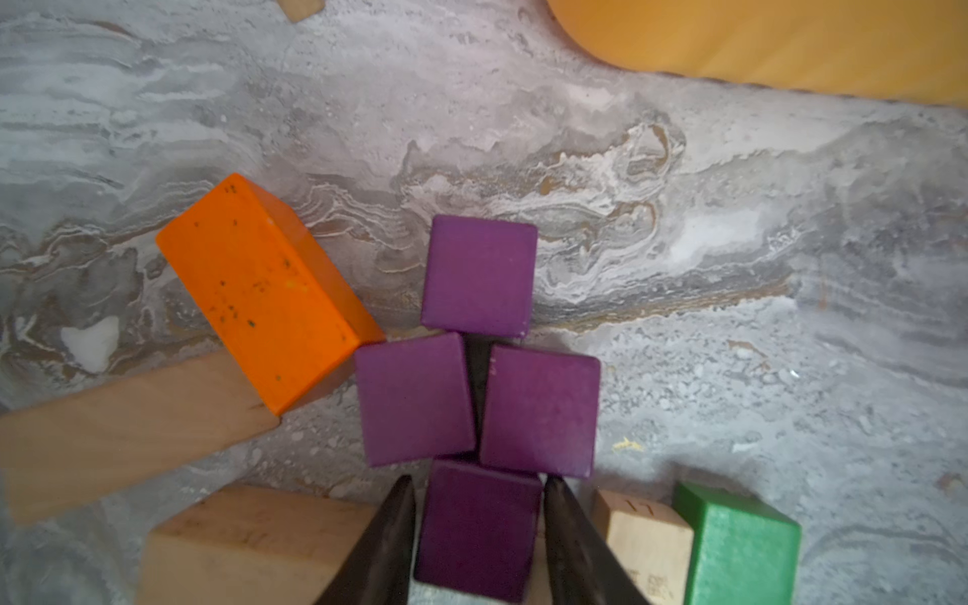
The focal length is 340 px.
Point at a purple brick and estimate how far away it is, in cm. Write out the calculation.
Pixel: (476, 529)
Edge pixels: (422, 519), (535, 540)
Apparent size = sqrt((535 - 422)**2 + (540 - 519)**2) = 115 px
Physical size ~ 2.9 cm
Distance = focal length * physical size / apparent size = 340 * 2.9 / 115 = 8.6 cm
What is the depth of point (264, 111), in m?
0.128
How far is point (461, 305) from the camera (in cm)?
9.1
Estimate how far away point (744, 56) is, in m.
0.104
